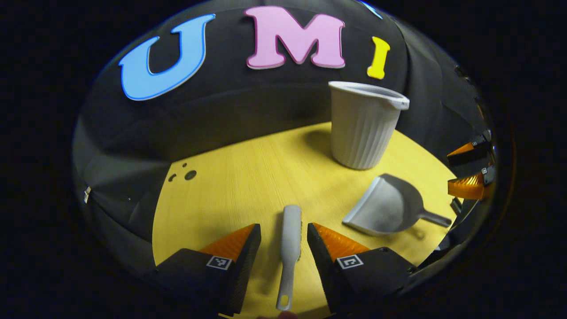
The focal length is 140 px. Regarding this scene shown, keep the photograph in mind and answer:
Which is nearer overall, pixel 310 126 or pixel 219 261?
pixel 219 261

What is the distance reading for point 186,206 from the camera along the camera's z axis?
1.039ft

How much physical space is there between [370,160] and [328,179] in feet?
0.447

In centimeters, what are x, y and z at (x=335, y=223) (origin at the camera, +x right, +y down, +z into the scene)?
(11.3, 14.8, 26.4)

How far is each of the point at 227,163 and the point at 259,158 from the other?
11.3 cm

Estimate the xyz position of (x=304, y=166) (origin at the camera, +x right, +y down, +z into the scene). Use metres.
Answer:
(0.065, 0.015, 0.409)

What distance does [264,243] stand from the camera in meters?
0.239

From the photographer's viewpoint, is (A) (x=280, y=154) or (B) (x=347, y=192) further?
(A) (x=280, y=154)

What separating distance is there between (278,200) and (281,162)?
0.482 ft

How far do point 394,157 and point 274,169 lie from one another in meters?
0.433

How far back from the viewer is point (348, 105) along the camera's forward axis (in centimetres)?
26.3

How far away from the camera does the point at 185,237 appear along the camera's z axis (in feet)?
0.794

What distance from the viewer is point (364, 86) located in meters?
0.319

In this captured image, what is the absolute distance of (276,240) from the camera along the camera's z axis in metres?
0.245

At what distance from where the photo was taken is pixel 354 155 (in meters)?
0.345

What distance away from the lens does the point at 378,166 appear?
37.9cm

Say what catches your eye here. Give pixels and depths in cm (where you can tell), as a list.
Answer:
- yellow wood-grain tabletop (239, 186): 36.8 cm
- grey dustpan (385, 206): 26.0 cm
- small grey broom (290, 248)
- ribbed grey garbage bin (363, 126): 27.3 cm

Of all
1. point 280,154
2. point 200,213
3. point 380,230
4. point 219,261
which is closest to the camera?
point 219,261
